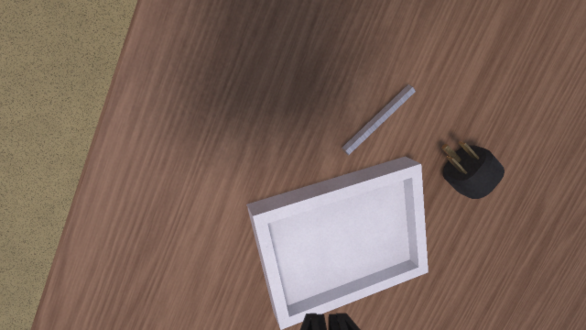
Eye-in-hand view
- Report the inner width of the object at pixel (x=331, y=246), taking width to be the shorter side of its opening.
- 0.072 metres.
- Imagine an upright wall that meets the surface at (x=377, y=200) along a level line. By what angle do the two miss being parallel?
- 90°.
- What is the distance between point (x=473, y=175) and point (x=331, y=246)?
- 0.105 metres.
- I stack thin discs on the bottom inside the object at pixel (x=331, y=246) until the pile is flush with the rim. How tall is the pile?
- 0.011 metres.
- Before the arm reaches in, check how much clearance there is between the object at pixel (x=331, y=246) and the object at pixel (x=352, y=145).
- 0.014 metres.
